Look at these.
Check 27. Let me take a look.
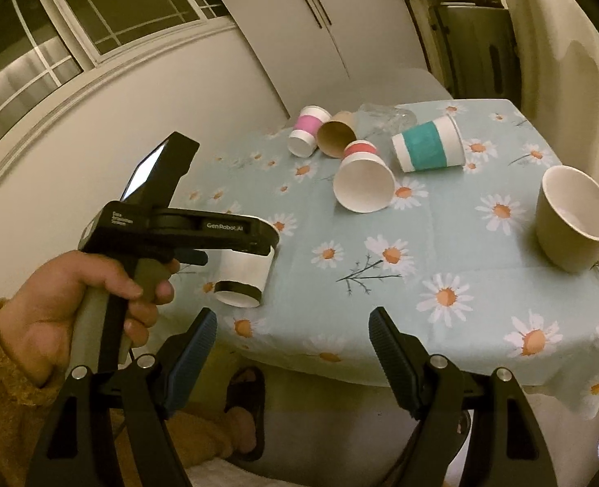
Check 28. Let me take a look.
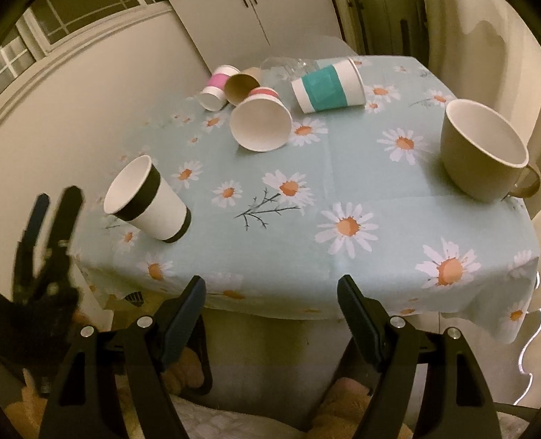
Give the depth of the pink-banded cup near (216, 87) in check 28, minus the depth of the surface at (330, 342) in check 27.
13 centimeters

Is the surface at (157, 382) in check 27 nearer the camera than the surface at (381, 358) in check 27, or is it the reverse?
The surface at (157, 382) in check 27

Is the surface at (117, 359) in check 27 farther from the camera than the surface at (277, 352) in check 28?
Nope

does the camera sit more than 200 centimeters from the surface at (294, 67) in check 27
Nope

